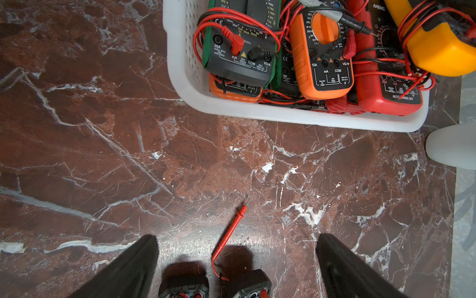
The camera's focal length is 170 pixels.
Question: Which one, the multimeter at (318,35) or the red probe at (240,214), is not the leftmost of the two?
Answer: the multimeter

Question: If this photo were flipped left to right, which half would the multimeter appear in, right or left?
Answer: left

